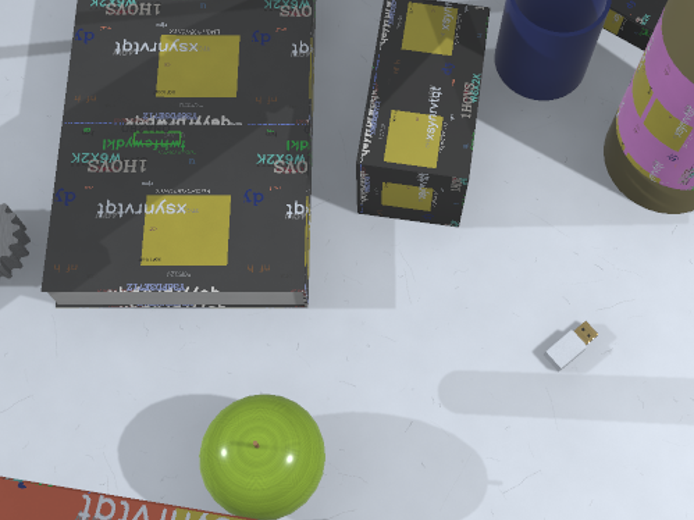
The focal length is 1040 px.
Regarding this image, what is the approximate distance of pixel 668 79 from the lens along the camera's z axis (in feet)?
1.877

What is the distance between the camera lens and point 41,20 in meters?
0.757

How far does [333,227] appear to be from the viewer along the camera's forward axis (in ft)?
2.284

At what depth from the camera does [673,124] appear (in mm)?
596

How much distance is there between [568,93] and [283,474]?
13.35 inches

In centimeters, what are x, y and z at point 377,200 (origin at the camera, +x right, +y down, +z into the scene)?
(2.0, -3.8, 67.3)

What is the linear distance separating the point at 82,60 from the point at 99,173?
0.085m

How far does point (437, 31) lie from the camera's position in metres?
0.656

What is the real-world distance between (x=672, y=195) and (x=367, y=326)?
21.7 centimetres

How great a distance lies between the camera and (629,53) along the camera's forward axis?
739 millimetres

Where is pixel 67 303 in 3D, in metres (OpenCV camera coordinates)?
(-0.179, 0.028, 0.679)

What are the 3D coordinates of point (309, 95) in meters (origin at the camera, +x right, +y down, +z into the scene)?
(-0.025, -0.110, 0.696)

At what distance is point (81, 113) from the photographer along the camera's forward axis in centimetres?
69.3

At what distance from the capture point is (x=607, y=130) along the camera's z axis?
2.355 feet

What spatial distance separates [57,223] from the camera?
0.666 meters
